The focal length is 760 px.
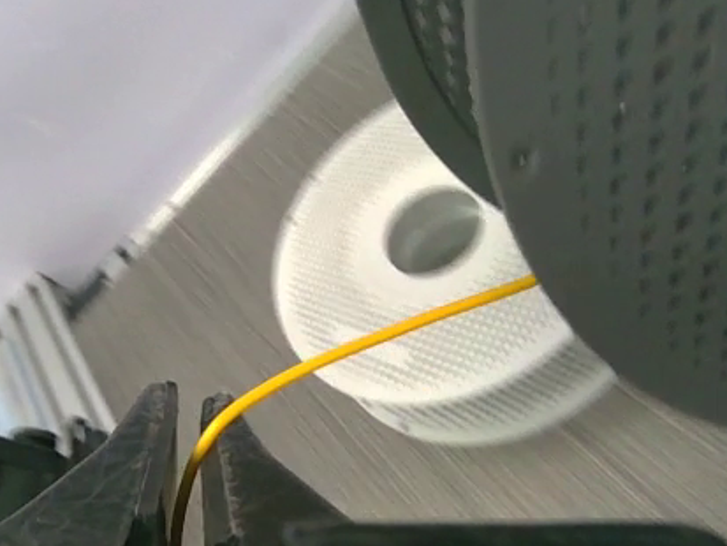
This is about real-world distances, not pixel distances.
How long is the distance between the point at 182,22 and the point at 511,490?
0.470 m

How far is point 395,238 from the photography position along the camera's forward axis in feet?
1.452

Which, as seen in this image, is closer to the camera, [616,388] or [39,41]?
[616,388]

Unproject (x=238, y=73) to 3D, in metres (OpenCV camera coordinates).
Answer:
(-0.118, -0.186, 0.712)

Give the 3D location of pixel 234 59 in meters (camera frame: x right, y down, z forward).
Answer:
(-0.119, -0.197, 0.703)

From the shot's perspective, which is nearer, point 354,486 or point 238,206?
point 354,486

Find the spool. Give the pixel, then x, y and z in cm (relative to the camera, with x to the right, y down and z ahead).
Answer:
[697,148], at (4.1, -1.5, 10.6)

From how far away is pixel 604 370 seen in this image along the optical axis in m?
0.420

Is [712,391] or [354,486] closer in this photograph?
[712,391]

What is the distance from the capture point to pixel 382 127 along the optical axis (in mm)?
481

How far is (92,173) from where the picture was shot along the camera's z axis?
2.226ft

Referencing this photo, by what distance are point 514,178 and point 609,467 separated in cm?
32.3

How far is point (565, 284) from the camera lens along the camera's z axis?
0.389 ft

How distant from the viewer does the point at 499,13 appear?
3.62 inches

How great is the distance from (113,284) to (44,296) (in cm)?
9.3

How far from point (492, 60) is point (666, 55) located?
20 millimetres

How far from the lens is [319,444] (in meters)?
0.474

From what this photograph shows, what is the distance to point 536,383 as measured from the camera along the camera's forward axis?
423 mm
